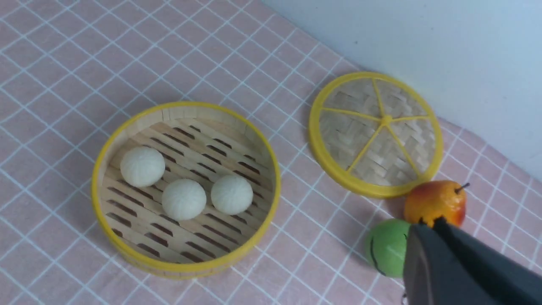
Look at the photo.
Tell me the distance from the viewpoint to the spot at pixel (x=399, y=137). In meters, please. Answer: 0.566 m
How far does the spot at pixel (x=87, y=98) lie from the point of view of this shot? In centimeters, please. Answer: 55.5 cm
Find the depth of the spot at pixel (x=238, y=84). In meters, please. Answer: 0.609 m
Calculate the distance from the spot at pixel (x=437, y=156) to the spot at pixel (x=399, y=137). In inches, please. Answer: 2.4 in
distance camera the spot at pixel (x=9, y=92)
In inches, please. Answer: 21.3 in
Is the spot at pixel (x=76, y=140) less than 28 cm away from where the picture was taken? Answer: no
